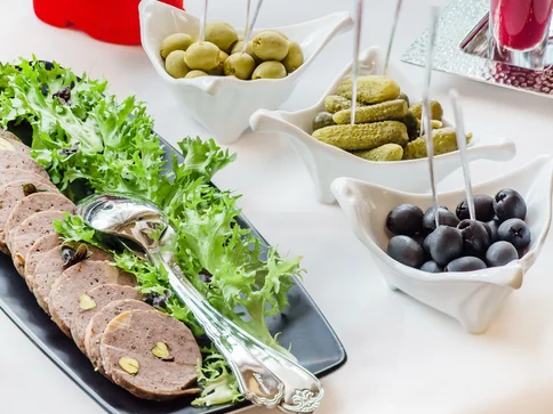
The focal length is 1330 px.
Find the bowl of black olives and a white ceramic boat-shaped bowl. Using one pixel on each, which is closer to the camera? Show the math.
Bowl of black olives: at (457, 241), depth ≈ 70.9 cm
White ceramic boat-shaped bowl: at (362, 168), depth ≈ 79.0 cm
Depths: 70.9 < 79.0
Answer: bowl of black olives
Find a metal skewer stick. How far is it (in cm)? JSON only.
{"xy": [426, 107], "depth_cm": 71.4}
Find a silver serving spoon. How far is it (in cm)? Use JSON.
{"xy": [229, 339], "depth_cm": 68.6}
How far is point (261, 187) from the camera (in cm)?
84.0
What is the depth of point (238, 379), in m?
0.67
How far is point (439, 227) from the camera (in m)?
0.71
